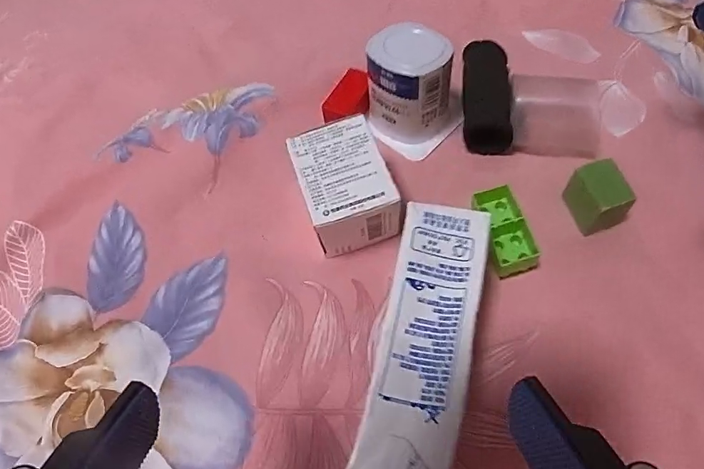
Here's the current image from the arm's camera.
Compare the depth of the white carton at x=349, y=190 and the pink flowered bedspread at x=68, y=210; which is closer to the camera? white carton
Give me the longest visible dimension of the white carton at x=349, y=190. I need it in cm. 6.6
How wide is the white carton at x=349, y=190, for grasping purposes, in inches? 1.7
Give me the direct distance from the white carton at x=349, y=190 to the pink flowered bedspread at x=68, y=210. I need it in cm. 20.6
